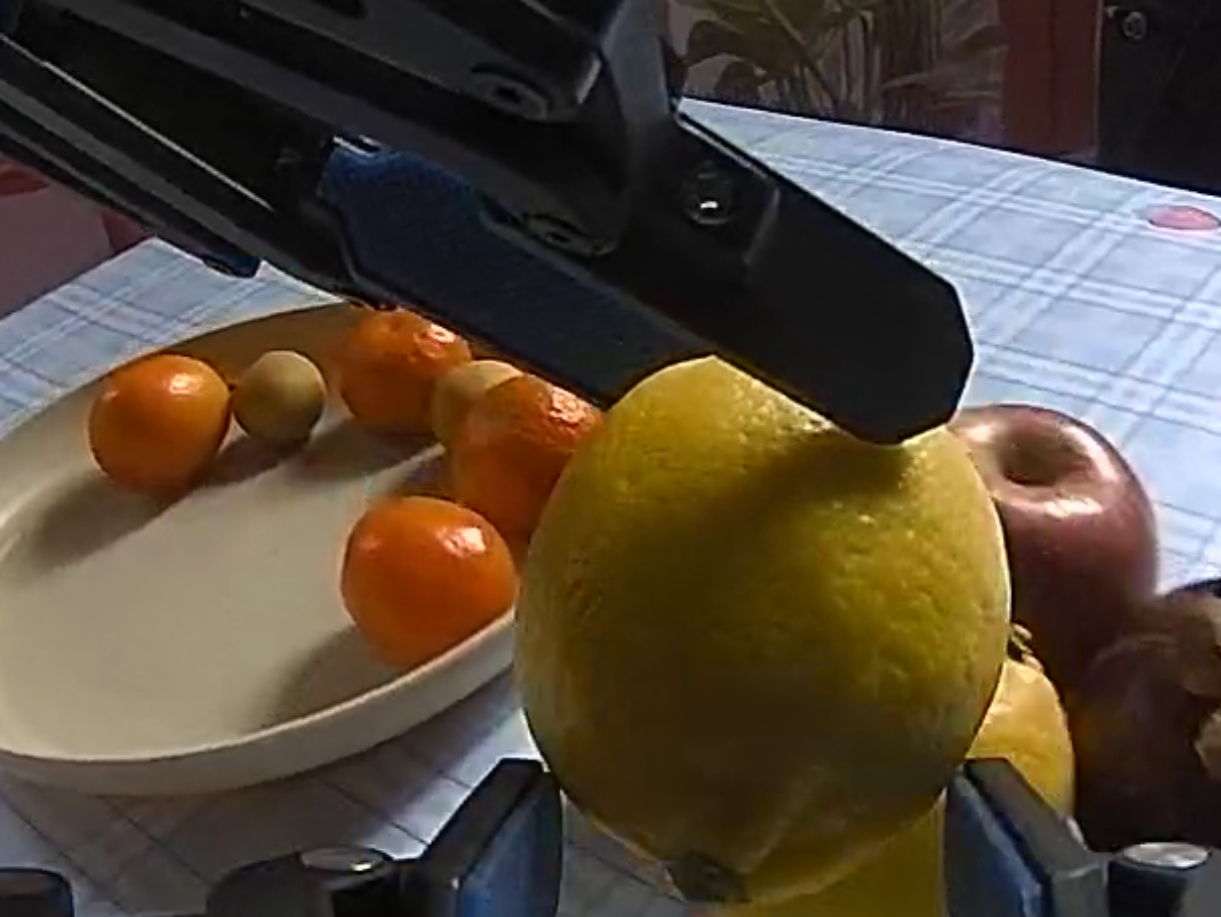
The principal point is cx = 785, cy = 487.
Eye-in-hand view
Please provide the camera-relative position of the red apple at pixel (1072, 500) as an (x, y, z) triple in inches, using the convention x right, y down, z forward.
(2.3, 0.5, 10.3)
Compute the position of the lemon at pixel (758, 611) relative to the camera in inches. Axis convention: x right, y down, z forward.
(0.0, 0.7, 5.2)
